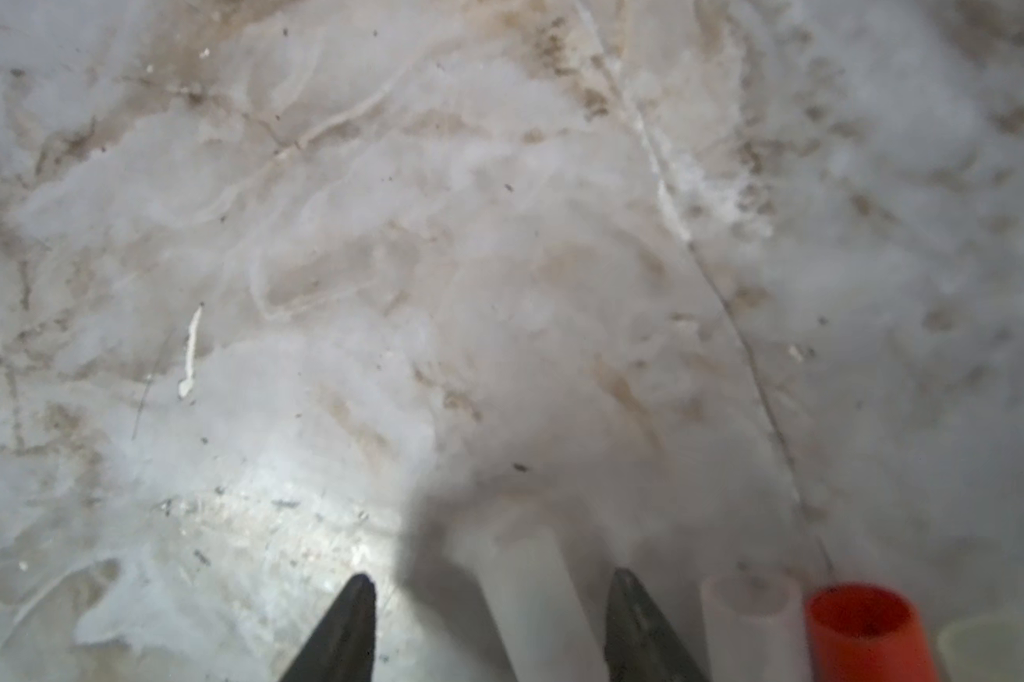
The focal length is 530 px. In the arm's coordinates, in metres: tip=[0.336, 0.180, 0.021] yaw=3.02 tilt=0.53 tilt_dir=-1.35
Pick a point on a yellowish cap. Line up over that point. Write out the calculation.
Yellowish cap: at (1010, 680)
Spot straight below the gripper: (500, 585)
Gap right in the image ≈ 0.083 m
Gap up in the image ≈ -0.006 m
Image right, in the arm's axes = (cos(yaw), sin(yaw)) = (cos(3.02), sin(3.02)) = (-0.993, 0.121)
Image up, in the arm's axes = (-sin(yaw), cos(yaw)) = (-0.121, -0.993)
Move = gap right * image right + gap up * image up = 0.083 * (-0.993, 0.121) + (-0.006) * (-0.121, -0.993) = (-0.082, 0.016) m
Goal = tip + move = (0.336, 0.180) + (-0.082, 0.016) = (0.254, 0.196) m
Length of the move = sqrt((-0.082)^2 + 0.016^2) = 0.084 m
Lined up to begin with (within 0.02 m)? 0.084 >= 0.02, so no
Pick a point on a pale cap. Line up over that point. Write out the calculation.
Pale cap: at (755, 647)
Spot straight below the gripper: (500, 585)
Gap right in the image ≈ 0.044 m
Gap up in the image ≈ -0.002 m
Image right, in the arm's axes = (cos(yaw), sin(yaw)) = (cos(3.02), sin(3.02)) = (-0.993, 0.121)
Image up, in the arm's axes = (-sin(yaw), cos(yaw)) = (-0.121, -0.993)
Move = gap right * image right + gap up * image up = 0.044 * (-0.993, 0.121) + (-0.002) * (-0.121, -0.993) = (-0.043, 0.007) m
Goal = tip + move = (0.336, 0.180) + (-0.043, 0.007) = (0.293, 0.187) m
Length of the move = sqrt((-0.043)^2 + 0.007^2) = 0.044 m
Lined up to begin with (within 0.02 m)? 0.044 >= 0.02, so no
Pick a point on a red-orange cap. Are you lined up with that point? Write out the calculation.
Red-orange cap: at (876, 680)
Spot straight below the gripper: (500, 585)
Gap right in the image ≈ 0.059 m
Gap up in the image ≈ -0.002 m
Image right, in the arm's axes = (cos(yaw), sin(yaw)) = (cos(3.02), sin(3.02)) = (-0.993, 0.121)
Image up, in the arm's axes = (-sin(yaw), cos(yaw)) = (-0.121, -0.993)
Move = gap right * image right + gap up * image up = 0.059 * (-0.993, 0.121) + (-0.002) * (-0.121, -0.993) = (-0.058, 0.009) m
Goal = tip + move = (0.336, 0.180) + (-0.058, 0.009) = (0.278, 0.189) m
Length of the move = sqrt((-0.058)^2 + 0.009^2) = 0.059 m
Lined up (within 0.02 m)? 0.059 >= 0.02, so no
